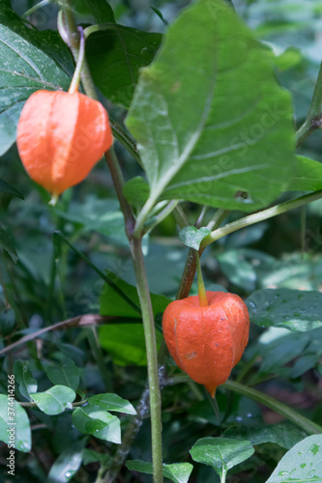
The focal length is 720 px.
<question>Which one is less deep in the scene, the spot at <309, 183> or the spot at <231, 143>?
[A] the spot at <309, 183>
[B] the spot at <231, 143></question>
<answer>[B]</answer>
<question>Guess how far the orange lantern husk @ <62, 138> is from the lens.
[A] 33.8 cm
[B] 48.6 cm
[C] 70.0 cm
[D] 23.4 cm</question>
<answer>[A]</answer>
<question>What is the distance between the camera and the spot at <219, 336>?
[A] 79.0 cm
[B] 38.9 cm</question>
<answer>[B]</answer>
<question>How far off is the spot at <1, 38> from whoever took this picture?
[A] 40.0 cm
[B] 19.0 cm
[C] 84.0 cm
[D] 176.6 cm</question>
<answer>[A]</answer>
